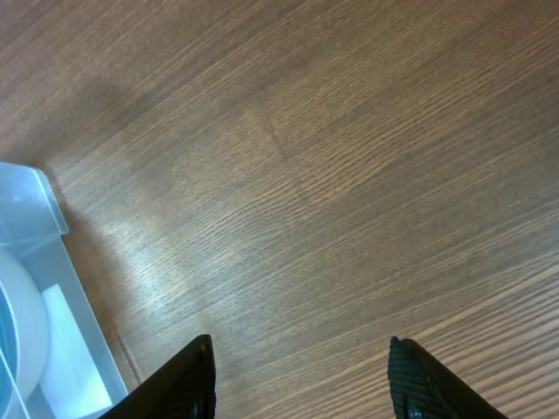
| horizontal and vertical end effector correction for the container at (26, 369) | left: 0.231 m / down: 0.172 m |
| the container forward distance from tips along the gripper's axis | 0.154 m |
